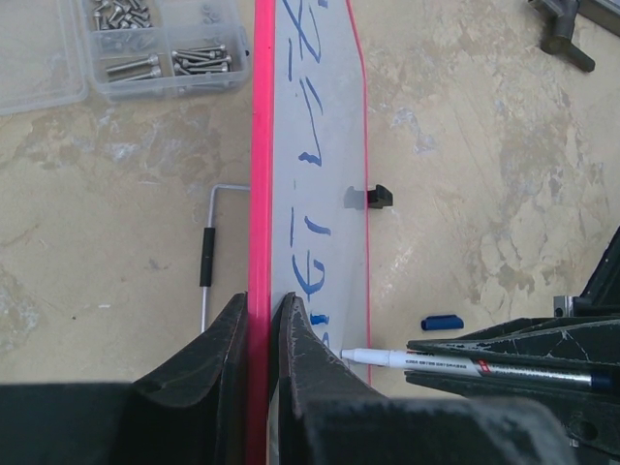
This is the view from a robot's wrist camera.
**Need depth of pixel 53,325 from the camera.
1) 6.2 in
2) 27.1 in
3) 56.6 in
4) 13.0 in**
4

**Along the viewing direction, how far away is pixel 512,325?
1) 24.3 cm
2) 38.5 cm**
1

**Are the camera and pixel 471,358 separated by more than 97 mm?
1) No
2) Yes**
2

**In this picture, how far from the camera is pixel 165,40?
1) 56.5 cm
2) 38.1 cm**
2

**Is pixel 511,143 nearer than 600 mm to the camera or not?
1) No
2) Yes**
2

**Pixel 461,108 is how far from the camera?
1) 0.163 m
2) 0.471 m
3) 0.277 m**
2

